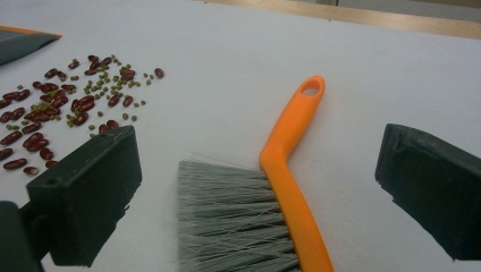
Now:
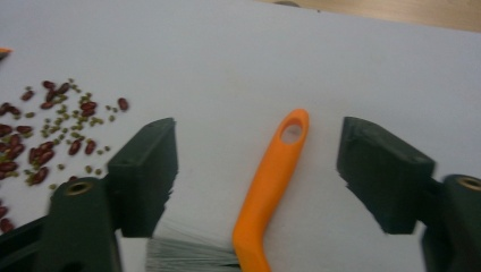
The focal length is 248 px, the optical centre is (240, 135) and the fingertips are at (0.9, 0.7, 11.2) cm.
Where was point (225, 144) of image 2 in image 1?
[248, 102]
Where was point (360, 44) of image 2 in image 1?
[367, 42]
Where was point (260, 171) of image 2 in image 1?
[283, 115]
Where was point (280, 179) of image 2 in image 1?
[302, 120]
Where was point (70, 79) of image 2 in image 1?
[113, 55]
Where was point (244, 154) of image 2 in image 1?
[267, 109]
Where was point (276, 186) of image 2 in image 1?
[298, 125]
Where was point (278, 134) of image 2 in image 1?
[299, 90]
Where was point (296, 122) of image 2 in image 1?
[313, 86]
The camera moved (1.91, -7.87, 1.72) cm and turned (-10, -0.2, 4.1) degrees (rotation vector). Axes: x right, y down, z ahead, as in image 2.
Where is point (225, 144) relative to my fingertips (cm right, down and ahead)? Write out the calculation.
Same point in image 1: (248, 102)
Lens distortion: small
Without the rotation = (248, 102) rotated by (10, 0.2, -4.1) degrees = (245, 56)
Shift in y = 56 - 144 = -88 px
Pixels from centre = 56 - 135 = -79 px
Depth = (focal length * move down - pixels from centre * move ahead) / shift = (248 * (-7.87) - (-79) * 1.72) / (-88) = (-1951.76 - (-135.88)) / (-88) = -1815.88 / (-88) = 20.6 cm
Right of the camera = (x - centre x) * depth / focal length = (225 - 240) * 20.6 / 248 = -1.2 cm
Down from the camera = (y - centre y) * depth / focal length = (144 - 135) * 20.6 / 248 = 0.7 cm
Offset = (right, down, depth) - fingertips = (-1.2, 0.7, 20.6) - (0.9, 0.7, 11.2) = (-2.1, 0.0, 9.4) cm
Between the fingers? no
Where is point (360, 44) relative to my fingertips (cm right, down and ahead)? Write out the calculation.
Same point in image 1: (367, 42)
Lens distortion: small
Without the rotation = (367, 42) rotated by (10, 0.2, -4.1) degrees = (370, -22)
Shift in y = -22 - 44 = -66 px
Pixels from centre = -22 - 135 = -157 px
Depth = (focal length * move down - pixels from centre * move ahead) / shift = (248 * (-7.87) - (-157) * 1.72) / (-66) = (-1951.76 - (-270.04)) / (-66) = -1681.72 / (-66) = 25.5 cm
Right of the camera: about 12.5 cm
Down from the camera: about -9.5 cm
Offset = (right, down, depth) - fingertips = (12.5, -9.5, 25.5) - (0.9, 0.7, 11.2) = (11.6, -10.2, 14.3) cm
Between the fingers? no
